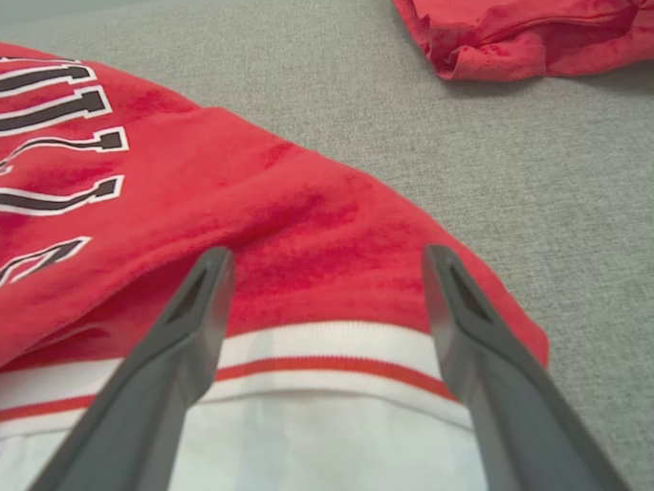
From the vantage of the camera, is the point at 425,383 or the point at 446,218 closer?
the point at 425,383

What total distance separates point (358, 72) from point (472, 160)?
0.080m

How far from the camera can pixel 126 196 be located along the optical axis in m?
0.151

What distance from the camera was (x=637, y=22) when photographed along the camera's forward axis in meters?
0.183

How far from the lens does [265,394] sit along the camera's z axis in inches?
4.54

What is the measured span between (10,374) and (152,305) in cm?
4.6

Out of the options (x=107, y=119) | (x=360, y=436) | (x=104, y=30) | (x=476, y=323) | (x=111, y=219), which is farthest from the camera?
(x=104, y=30)

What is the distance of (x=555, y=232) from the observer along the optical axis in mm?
162

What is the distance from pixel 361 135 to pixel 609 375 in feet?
0.404

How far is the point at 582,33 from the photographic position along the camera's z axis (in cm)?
19.9

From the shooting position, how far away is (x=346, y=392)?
0.363ft

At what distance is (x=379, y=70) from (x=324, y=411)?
0.569 feet

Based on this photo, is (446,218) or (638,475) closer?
(638,475)

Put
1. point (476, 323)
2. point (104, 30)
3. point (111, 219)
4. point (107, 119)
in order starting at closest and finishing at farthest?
1. point (476, 323)
2. point (111, 219)
3. point (107, 119)
4. point (104, 30)

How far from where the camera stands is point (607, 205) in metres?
0.167

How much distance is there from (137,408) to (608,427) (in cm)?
11.9

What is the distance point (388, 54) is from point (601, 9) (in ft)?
0.312

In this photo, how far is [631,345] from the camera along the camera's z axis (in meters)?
0.138

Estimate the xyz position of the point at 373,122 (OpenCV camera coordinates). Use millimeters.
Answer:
(20, -53, 203)

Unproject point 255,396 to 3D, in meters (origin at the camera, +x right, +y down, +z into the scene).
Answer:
(-0.018, 0.037, 0.116)

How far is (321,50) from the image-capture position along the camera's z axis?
0.813 feet

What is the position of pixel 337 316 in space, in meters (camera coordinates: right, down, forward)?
(0.002, 0.017, 0.117)

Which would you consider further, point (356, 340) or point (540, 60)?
point (540, 60)
